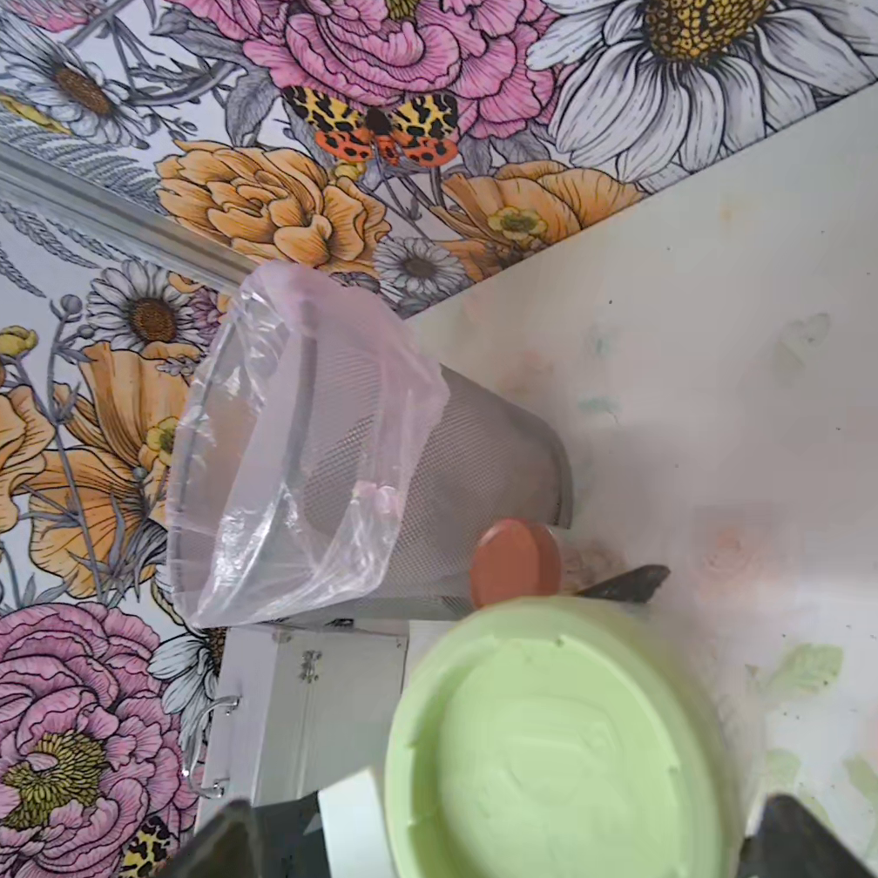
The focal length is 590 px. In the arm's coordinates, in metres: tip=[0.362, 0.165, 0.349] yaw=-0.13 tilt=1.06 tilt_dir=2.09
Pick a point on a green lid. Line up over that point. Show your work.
Green lid: pixel (564, 828)
Where the gripper would land: (640, 797)
Offset right in the picture: about -0.018 m
Offset up in the picture: about -0.007 m
Picture right, in the arm's axes = (cos(yaw), sin(yaw)) = (cos(-0.13), sin(-0.13)) = (0.992, -0.130)
Picture up, in the arm's axes = (-sin(yaw), cos(yaw)) = (0.130, 0.992)
Move = offset right * picture right + offset up * picture up = -0.018 * (0.992, -0.130) + (-0.007) * (0.130, 0.992) = (-0.019, -0.005) m
Target = tip + move = (0.362, 0.165) + (-0.019, -0.005) = (0.343, 0.160) m
Length of the move = sqrt((-0.019)^2 + (-0.005)^2) = 0.01965 m
Lined up before moving (within 0.02 m)? 0.01965 < 0.02, so yes
